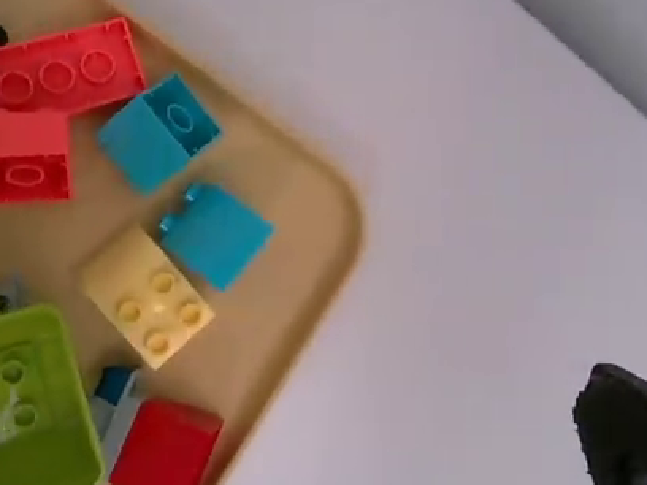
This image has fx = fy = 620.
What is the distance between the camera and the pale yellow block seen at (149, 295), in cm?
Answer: 23.9 cm or so.
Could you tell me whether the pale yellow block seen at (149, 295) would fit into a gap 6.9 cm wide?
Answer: Yes.
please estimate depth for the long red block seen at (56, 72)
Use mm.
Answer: I'd say 240 mm.
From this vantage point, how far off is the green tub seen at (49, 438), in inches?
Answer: Its depth is about 8.4 in.
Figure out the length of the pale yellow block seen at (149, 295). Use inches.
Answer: 1.9 in, roughly.
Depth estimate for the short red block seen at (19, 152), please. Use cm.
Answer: I'd estimate 21.3 cm.
